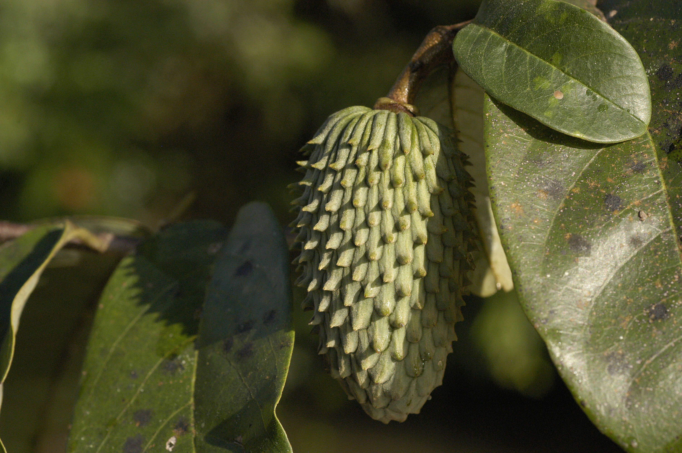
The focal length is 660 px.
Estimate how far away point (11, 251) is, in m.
0.194
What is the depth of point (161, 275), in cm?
18.0
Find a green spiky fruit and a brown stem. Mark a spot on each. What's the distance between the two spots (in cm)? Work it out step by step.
Green spiky fruit: at (385, 253), depth ≈ 13.7 cm
Brown stem: at (421, 68), depth ≈ 15.2 cm
Gap across the image ≈ 4.3 cm
Depth gap = 15.2 - 13.7 = 1.5 cm
Total distance = √(gap across the image² + depth gap²) = √(4.3² + 1.5²) = 4.6 cm
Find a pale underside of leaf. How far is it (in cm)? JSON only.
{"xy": [468, 129], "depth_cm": 17.5}
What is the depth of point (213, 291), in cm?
16.8
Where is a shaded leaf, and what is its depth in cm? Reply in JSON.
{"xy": [172, 345], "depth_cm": 16.2}
